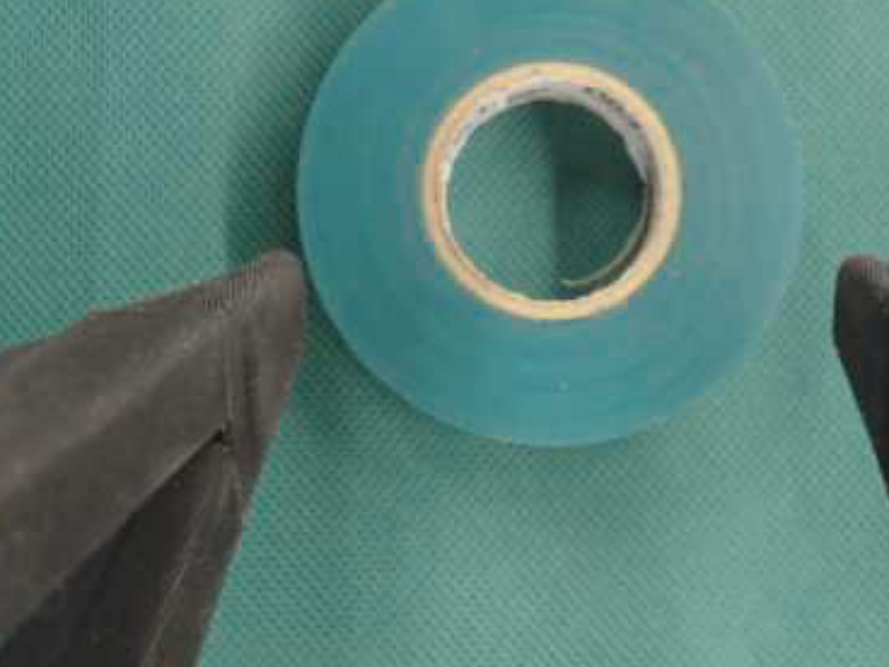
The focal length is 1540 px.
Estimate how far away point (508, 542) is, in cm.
23.0
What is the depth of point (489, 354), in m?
0.21
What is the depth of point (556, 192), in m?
0.23
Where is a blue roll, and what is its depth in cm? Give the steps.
Location: (585, 25)
Edges: (372, 370), (727, 14)
Apparent span = sqrt((727 - 372)^2 + (370 - 14)^2) = 503 px
Physical span ≈ 7.2 cm
Distance from the camera = focal length * physical span / apparent span = 1540 * 7.2 / 503 = 22.0 cm
